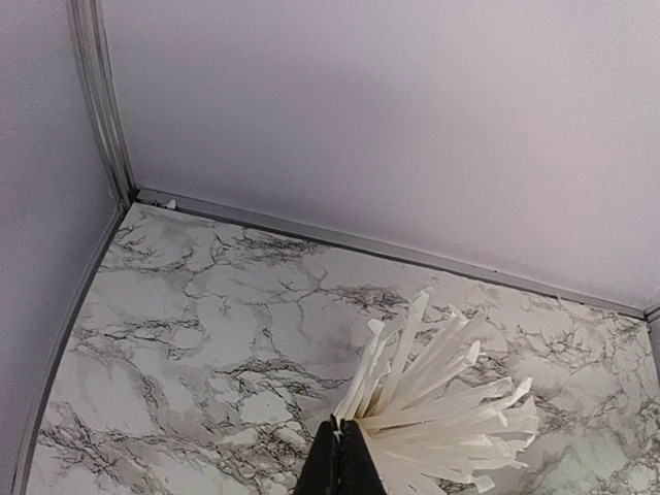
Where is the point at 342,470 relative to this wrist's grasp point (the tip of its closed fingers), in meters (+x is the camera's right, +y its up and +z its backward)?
(0.000, 0.005, 0.025)

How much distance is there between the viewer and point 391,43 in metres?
0.297

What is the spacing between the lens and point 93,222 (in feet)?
1.419

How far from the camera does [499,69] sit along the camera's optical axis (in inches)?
11.73

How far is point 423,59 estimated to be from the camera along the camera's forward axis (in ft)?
1.004

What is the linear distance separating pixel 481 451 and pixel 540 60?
1.174 ft

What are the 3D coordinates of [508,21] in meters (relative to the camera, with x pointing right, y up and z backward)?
(0.165, 0.223, -0.254)

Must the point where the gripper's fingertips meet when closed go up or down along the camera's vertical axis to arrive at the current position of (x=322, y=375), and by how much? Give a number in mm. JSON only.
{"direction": "down", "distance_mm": 93}

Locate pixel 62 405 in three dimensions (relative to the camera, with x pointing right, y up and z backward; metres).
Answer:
(-0.325, -0.179, -0.297)

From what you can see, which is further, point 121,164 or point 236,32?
point 121,164

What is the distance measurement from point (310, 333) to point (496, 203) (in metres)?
0.309

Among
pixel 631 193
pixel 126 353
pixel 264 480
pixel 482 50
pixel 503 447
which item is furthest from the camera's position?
pixel 631 193

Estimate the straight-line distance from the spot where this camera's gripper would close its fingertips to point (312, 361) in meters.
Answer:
0.329

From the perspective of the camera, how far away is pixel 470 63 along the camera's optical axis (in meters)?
0.299

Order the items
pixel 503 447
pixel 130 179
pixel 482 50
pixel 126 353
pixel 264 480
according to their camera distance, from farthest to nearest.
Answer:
1. pixel 130 179
2. pixel 126 353
3. pixel 264 480
4. pixel 482 50
5. pixel 503 447

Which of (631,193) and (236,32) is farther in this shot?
(631,193)

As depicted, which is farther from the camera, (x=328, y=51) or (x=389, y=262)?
(x=389, y=262)

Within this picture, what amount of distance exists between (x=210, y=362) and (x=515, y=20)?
0.492 metres

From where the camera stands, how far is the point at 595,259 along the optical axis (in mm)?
518

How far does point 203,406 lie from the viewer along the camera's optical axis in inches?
13.79

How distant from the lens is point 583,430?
428mm

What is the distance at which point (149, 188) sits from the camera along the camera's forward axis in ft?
1.652

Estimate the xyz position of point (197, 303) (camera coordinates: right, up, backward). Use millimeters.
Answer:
(-176, -62, -415)

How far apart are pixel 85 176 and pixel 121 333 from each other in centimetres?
22.3

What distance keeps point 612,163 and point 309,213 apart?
1.459 ft

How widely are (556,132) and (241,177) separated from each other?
0.418 meters

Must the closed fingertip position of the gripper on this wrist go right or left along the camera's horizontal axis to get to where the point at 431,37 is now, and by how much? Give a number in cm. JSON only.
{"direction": "right", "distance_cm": 9.1}
